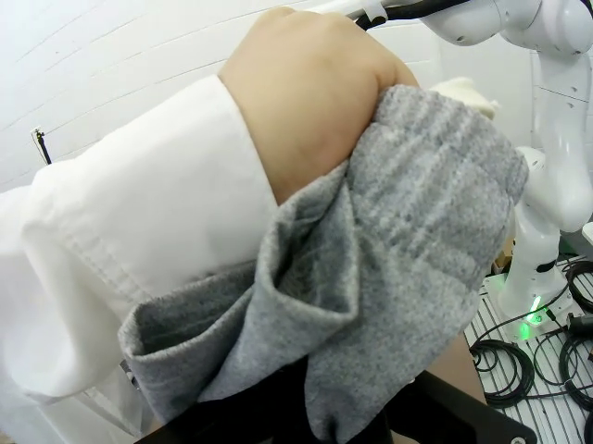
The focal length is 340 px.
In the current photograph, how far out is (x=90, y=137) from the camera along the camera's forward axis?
5.581ft

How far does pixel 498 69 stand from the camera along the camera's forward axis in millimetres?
1368

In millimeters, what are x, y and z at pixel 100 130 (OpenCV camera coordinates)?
(-1139, -559, 1680)

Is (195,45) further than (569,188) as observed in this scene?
Yes

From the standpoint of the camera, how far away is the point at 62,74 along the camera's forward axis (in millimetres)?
1506

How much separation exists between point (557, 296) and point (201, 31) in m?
1.782

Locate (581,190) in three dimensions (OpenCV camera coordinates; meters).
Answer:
(0.495, -0.062, 0.423)

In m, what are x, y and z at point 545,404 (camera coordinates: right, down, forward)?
(0.514, 0.367, 0.475)

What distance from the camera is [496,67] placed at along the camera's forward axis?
4.464ft

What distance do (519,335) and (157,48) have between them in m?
1.904

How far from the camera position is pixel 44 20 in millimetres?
1311

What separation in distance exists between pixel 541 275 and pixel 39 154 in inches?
103.04

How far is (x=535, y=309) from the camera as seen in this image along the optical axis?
62.3cm

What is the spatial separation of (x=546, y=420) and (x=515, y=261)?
1.199 ft

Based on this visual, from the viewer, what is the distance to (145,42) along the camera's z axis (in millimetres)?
1449

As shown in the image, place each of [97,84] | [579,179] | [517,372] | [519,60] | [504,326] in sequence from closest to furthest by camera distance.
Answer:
1. [579,179]
2. [517,372]
3. [504,326]
4. [519,60]
5. [97,84]

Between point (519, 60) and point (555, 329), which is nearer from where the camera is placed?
point (555, 329)

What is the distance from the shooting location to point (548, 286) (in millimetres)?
604

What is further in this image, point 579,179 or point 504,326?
point 504,326

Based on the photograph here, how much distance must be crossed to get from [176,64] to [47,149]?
109.5cm

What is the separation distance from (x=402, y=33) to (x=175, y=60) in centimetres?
115.2

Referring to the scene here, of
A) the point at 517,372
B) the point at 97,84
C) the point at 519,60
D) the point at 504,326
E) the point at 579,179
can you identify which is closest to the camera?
the point at 579,179

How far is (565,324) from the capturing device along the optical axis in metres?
0.604
